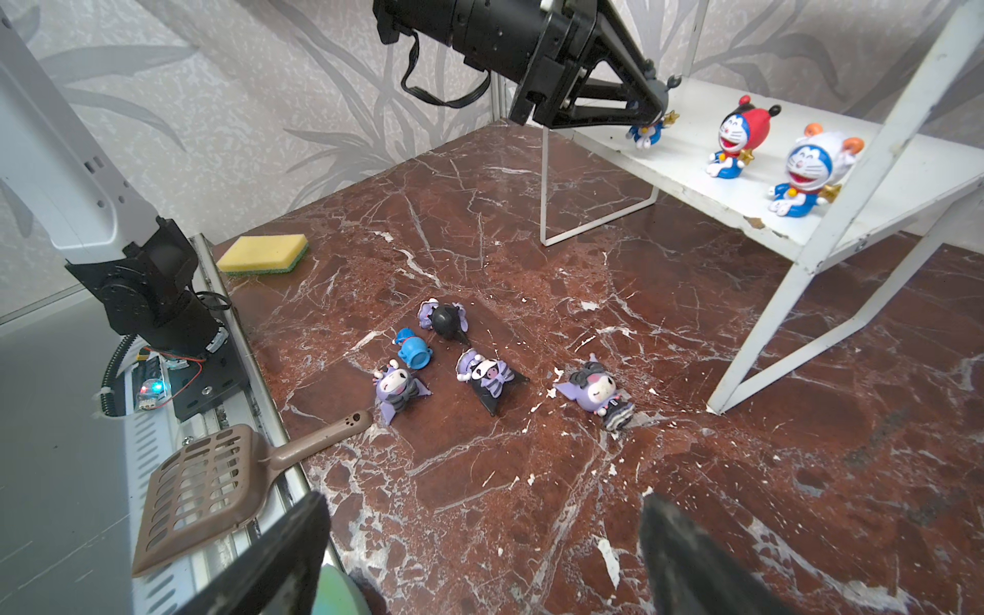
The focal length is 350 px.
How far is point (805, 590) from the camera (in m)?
0.23
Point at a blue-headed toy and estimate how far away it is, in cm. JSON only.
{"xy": [821, 159], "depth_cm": 20.1}
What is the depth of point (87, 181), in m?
0.28
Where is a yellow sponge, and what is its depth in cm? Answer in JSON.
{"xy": [264, 252], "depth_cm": 53.6}
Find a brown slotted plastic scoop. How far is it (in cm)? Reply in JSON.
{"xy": [210, 485], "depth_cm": 29.0}
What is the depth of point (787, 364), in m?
0.33
